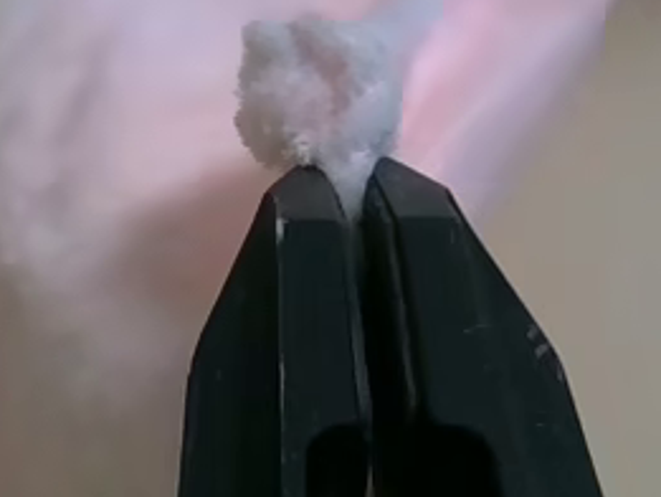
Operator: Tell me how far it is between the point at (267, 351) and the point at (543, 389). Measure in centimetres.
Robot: About 2.5 cm.
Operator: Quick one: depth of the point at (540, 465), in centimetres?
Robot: Roughly 8.4 cm.
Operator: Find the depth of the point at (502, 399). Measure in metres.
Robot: It's 0.089 m away.
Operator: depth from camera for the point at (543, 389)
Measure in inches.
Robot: Roughly 3.6 in from the viewpoint.
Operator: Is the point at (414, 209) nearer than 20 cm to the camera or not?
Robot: Yes
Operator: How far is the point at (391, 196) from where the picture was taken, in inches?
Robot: 4.6 in, roughly.
